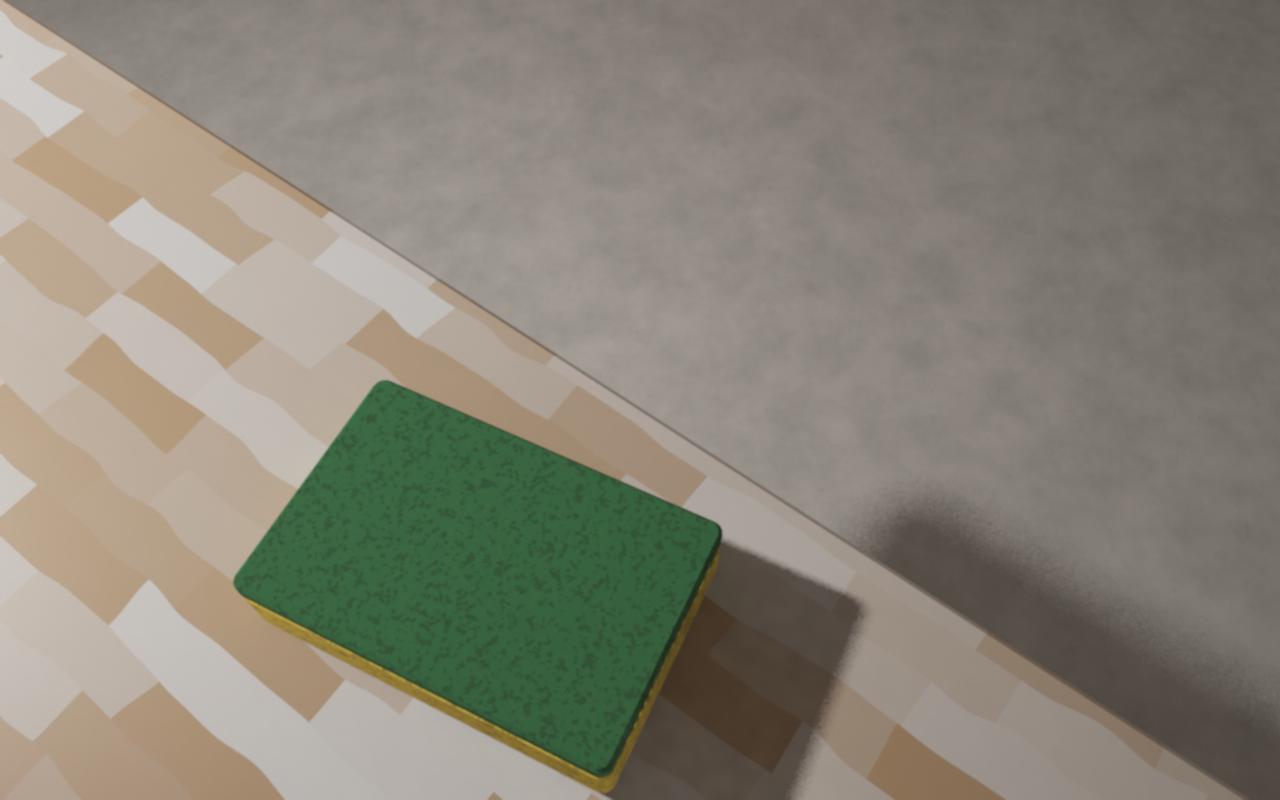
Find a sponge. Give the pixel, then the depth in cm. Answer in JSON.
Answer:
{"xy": [487, 579], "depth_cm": 25.4}

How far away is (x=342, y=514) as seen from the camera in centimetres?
26.3

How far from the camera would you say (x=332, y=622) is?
24.8 cm

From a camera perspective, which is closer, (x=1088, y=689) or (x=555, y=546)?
(x=555, y=546)

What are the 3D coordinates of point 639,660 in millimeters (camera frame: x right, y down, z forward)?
(0, 63, 244)

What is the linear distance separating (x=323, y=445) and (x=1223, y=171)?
1.391m

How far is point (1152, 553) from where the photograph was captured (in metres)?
1.062

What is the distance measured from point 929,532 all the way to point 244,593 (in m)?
0.920

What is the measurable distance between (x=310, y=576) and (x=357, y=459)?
1.34 inches

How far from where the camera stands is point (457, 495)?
0.874ft

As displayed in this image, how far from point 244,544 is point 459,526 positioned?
0.071 metres

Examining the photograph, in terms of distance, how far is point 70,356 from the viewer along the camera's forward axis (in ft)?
1.052

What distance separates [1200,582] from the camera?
104.5 cm

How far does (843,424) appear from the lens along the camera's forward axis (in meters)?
1.143

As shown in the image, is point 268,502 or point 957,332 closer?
point 268,502

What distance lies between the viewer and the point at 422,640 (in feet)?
0.807

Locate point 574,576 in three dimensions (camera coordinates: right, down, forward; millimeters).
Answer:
(-16, 44, 255)
